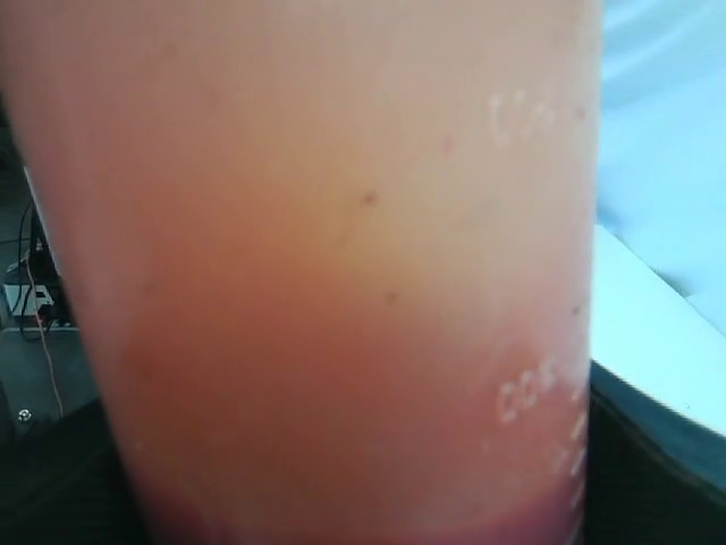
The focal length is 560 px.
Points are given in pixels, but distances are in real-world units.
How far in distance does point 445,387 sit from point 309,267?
21 millimetres

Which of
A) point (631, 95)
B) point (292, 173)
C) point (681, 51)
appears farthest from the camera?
point (631, 95)

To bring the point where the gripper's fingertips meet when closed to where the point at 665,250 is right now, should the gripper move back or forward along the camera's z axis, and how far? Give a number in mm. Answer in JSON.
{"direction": "forward", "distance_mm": 655}

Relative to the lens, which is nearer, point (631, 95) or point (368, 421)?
point (368, 421)

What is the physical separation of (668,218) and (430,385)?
81.7 cm

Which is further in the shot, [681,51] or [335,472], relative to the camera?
[681,51]

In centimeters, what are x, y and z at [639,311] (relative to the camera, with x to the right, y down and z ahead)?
(34.9, 7.8, 71.1)

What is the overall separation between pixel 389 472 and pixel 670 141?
0.82 meters

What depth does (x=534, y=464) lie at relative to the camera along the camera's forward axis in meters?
0.07

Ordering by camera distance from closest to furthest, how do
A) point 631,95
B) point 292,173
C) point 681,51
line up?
point 292,173
point 681,51
point 631,95

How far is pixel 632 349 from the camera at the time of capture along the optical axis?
636 millimetres

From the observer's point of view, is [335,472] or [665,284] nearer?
[335,472]

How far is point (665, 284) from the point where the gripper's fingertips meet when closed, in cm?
78.0

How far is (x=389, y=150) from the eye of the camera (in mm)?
53

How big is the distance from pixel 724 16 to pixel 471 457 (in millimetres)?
777

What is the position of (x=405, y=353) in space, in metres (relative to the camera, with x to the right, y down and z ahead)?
(0.005, 0.011, 0.060)

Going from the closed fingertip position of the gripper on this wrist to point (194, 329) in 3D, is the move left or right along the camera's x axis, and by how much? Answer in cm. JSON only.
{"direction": "left", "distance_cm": 2.0}

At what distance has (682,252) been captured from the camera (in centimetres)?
73.7

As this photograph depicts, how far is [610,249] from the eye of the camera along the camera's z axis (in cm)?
87.6

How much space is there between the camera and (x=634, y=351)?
0.63 m

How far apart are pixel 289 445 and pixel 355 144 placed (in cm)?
3.4

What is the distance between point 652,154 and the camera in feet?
2.62

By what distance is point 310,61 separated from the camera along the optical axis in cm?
5.1

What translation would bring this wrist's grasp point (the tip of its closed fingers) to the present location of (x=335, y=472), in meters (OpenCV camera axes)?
(-0.005, -0.009, -0.057)

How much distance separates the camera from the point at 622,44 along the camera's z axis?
87.2 centimetres

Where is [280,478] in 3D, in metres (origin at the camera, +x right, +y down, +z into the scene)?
(-0.009, 0.026, 0.064)
